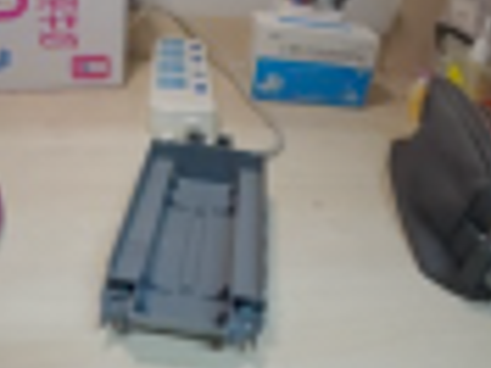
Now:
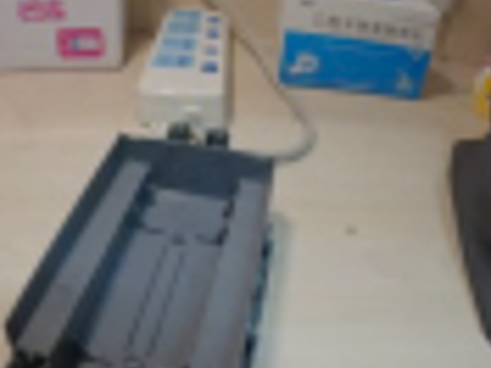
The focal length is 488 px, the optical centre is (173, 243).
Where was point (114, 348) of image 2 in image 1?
[171, 281]
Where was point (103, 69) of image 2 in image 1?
[108, 88]
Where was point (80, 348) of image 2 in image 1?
[149, 282]
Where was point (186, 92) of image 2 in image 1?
[185, 107]
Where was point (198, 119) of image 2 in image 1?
[196, 128]
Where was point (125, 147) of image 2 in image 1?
[157, 149]
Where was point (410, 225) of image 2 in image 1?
[360, 201]
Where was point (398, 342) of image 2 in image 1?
[359, 276]
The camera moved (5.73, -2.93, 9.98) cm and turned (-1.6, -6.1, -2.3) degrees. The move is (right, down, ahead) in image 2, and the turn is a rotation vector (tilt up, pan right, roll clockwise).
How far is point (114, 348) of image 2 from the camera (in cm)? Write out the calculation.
Match in image 1: (171, 281)
Lens distortion: small
With the camera's turn undone = (171, 281) rotated by (1.6, 6.1, 2.3) degrees = (222, 268)
Shift in x = 222 − 114 = 108 px
Pixels from centre = 222 − 173 = 49 px
Depth = (focal length × move right − pixels from centre × move ahead) ÷ shift = (488 × 5.73 − 49 × 9.98) ÷ 108 = (2796.24 − 489.02) ÷ 108 = 2307.22 ÷ 108 = 21.4 cm
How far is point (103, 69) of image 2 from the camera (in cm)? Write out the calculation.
Match in image 1: (108, 88)
Lens distortion: too large to triangulate
Estimated depth ≈ 44.2 cm
